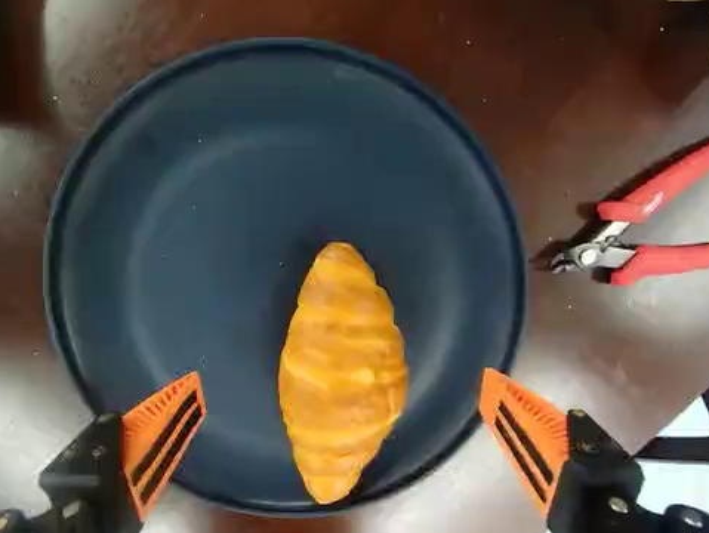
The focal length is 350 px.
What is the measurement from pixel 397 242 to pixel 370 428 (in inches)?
4.03

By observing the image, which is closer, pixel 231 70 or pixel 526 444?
pixel 526 444

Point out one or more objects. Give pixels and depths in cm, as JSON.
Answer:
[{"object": "croissant", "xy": [342, 370], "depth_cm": 16.1}, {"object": "dark blue plate", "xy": [181, 224], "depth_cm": 19.9}]

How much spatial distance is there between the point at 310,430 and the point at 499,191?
0.155 metres

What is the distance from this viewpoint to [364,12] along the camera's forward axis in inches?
7.78

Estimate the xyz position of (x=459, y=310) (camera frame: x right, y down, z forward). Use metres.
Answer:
(0.061, 0.026, 0.207)

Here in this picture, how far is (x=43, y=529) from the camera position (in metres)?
0.090

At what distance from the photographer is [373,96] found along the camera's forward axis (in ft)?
0.617

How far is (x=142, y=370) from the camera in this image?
0.201 m

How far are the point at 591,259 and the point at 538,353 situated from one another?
2.42 inches

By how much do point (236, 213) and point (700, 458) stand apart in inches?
20.89

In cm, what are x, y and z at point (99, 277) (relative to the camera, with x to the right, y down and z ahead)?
(-14.4, 0.6, 19.3)

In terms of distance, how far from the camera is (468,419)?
0.201 m

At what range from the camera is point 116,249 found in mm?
194

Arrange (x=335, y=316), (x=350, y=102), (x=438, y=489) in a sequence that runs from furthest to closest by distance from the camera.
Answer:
(x=438, y=489)
(x=350, y=102)
(x=335, y=316)

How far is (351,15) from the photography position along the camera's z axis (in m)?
0.197

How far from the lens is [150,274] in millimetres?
199
